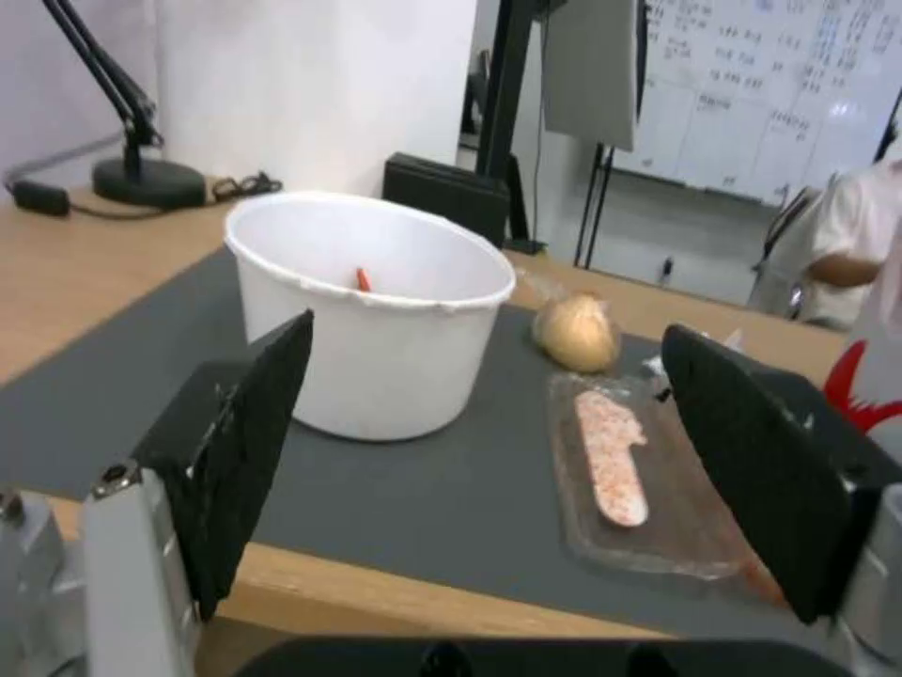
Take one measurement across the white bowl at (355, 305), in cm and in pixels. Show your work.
Actual size: about 21.5 cm
Edges: (322, 430), (384, 201)
Size in the image = sqrt((384 - 322)^2 + (430 - 201)^2) = 237 px
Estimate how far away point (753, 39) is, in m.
2.625
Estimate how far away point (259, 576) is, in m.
0.236
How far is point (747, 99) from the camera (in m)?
2.723
